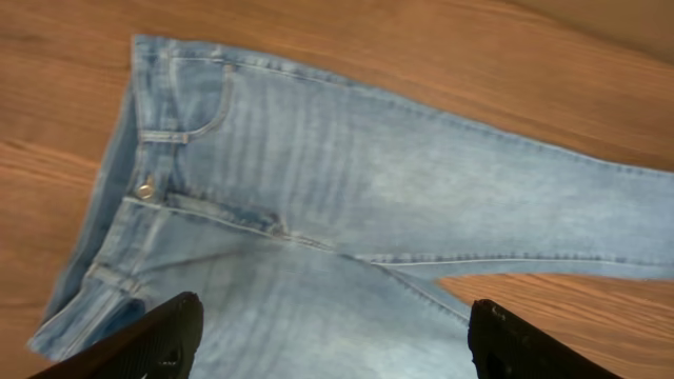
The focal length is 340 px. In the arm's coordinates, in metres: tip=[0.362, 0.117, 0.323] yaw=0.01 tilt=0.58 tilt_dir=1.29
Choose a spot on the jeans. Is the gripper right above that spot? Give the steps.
Jeans: at (300, 194)
Where the gripper would land: (286, 242)
Offset right in the picture ≈ 0.015 m
Offset up in the picture ≈ 0.060 m
Picture right, in the arm's axes = (cos(yaw), sin(yaw)) = (cos(0.01), sin(0.01)) = (1.000, 0.010)
Picture up, in the arm's axes = (-sin(yaw), cos(yaw)) = (-0.010, 1.000)
Move = offset right × picture right + offset up × picture up = 0.015 × (1.000, 0.010) + 0.060 × (-0.010, 1.000) = (0.014, 0.060) m
Target = tip + move = (0.362, 0.117) + (0.014, 0.060) = (0.376, 0.177) m
Length of the move = √(0.014² + 0.060²) = 0.062 m
Lined up (within 0.02 m)? 0.062 ≥ 0.02, so no
